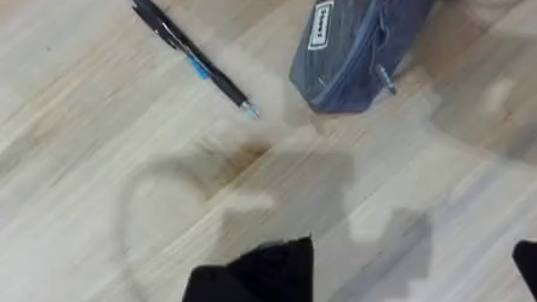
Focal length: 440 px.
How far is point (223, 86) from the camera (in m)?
0.38
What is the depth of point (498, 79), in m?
0.42
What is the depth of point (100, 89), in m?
0.37
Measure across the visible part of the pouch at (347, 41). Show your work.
True size: about 8.2 cm
Endpoints: (306, 26), (400, 62)
Size in pixels = sqrt((400 - 306)^2 + (62 - 26)^2) = 101 px
